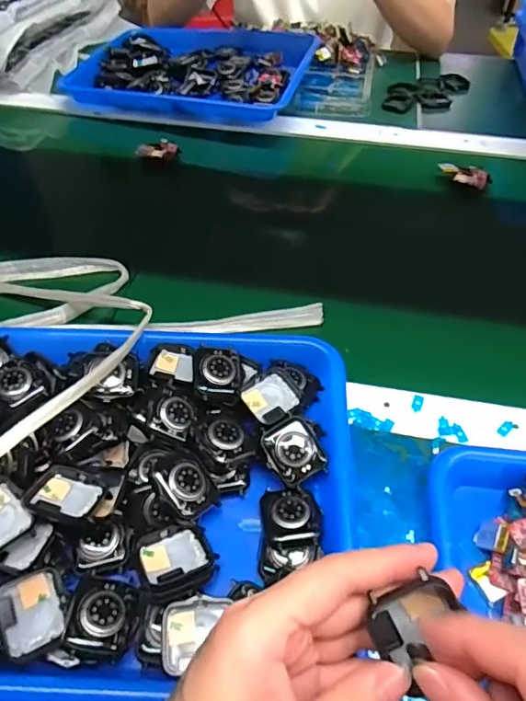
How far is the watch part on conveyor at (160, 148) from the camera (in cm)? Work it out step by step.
Edges: (137, 147), (180, 151)
Physical size ≈ 5.4 cm
Size in the image = sqrt((180 - 137)^2 + (151 - 147)^2) = 43 px
Focal length ≈ 520 px
Depth = focal length * physical size / size in the image = 520 * 5.4 / 43 = 65.3 cm
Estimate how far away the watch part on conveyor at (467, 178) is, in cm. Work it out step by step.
Edges: (438, 167), (491, 183)
Physical size ≈ 6.7 cm
Size in the image = sqrt((491 - 438)^2 + (183 - 167)^2) = 55 px
Depth = focal length * physical size / size in the image = 520 * 6.7 / 55 = 63.3 cm
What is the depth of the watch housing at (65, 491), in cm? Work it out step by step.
Edges: (34, 483), (97, 506)
Physical size ≈ 4.2 cm
Size in the image = sqrt((97 - 34)^2 + (506 - 483)^2) = 67 px
Depth = focal length * physical size / size in the image = 520 * 4.2 / 67 = 32.6 cm
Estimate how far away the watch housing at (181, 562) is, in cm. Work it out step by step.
Edges: (136, 562), (216, 562)
Physical size ≈ 4.9 cm
Size in the image = 216 - 136 = 80 px
Depth = focal length * physical size / size in the image = 520 * 4.9 / 80 = 31.9 cm
